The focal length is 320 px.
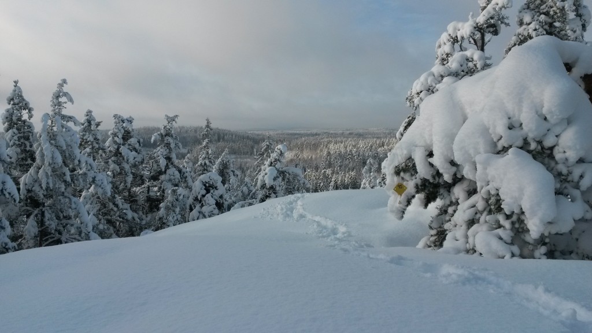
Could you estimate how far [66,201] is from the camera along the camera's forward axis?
14.8 meters

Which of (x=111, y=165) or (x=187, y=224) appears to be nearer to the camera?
(x=187, y=224)

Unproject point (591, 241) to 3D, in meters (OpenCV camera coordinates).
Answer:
(5.10, 1.30, 5.44)

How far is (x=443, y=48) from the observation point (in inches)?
483

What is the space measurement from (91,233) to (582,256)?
59.7ft

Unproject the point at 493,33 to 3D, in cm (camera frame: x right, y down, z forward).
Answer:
(744, -502, 1188)

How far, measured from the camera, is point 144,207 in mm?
24750

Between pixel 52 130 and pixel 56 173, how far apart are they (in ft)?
6.38

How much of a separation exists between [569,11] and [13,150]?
924 inches

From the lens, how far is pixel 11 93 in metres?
13.7

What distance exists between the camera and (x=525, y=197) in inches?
203

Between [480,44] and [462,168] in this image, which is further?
[480,44]

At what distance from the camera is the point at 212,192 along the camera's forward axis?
74.8ft

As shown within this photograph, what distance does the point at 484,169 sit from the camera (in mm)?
5684

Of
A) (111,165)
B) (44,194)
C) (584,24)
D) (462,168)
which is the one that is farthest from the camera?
(111,165)

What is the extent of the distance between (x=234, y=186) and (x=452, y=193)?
86.8ft

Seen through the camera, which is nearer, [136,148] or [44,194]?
[44,194]

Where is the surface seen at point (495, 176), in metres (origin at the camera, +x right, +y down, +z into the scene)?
(3.49, 0.18, 5.53)

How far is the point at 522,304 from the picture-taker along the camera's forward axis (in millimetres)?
3496

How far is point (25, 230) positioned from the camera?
13945 mm

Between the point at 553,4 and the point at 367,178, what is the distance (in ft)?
141

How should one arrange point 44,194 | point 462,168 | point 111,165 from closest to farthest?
point 462,168 < point 44,194 < point 111,165

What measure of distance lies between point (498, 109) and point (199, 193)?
20.1m
